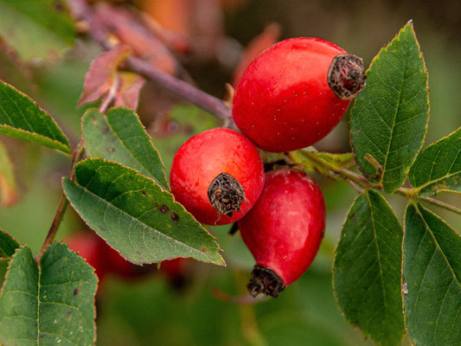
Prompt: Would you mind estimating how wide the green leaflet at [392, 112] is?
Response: 1 cm

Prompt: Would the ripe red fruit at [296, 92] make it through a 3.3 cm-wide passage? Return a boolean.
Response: true

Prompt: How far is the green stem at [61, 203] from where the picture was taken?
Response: 11 cm

